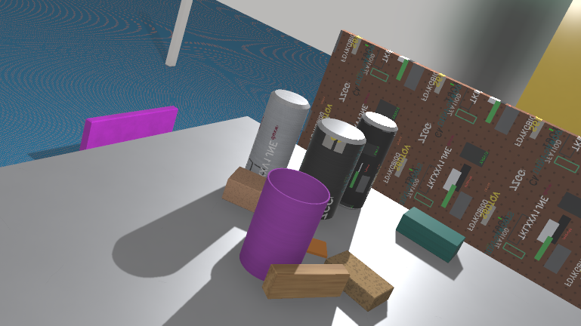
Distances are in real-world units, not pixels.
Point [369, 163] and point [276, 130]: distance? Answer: approx. 5.6 inches
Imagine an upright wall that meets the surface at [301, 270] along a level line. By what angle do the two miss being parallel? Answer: approx. 89°
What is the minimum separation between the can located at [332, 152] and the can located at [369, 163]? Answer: approx. 0.7 inches
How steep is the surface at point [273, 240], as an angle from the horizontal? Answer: approx. 89°
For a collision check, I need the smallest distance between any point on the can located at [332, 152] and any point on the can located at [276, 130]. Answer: approx. 0.6 inches
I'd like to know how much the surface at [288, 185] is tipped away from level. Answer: approx. 90°
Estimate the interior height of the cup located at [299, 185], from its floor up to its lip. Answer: approx. 3.6 inches
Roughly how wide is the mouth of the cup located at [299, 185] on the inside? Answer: approx. 2.5 inches
